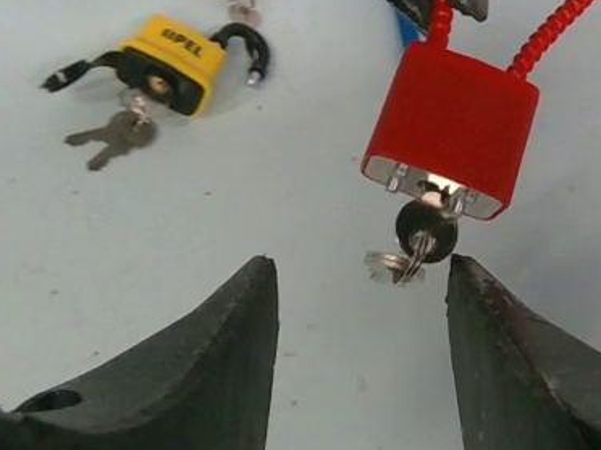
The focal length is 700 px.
**Question:** The red padlock seen at (456,120) stays put; to reach it, must the silver key seen at (128,133) move farther from the camera or closer to it?
**Answer:** closer

**Question:** one word, left or right: which side of the silver key seen at (128,133) is the red padlock seen at (456,120) on in the picture?
**Answer:** right

**Question:** Is the red padlock seen at (456,120) small enough across to fit between gripper fingers set to 2 inches? Write 1 for yes and 0 for no.
**Answer:** 1

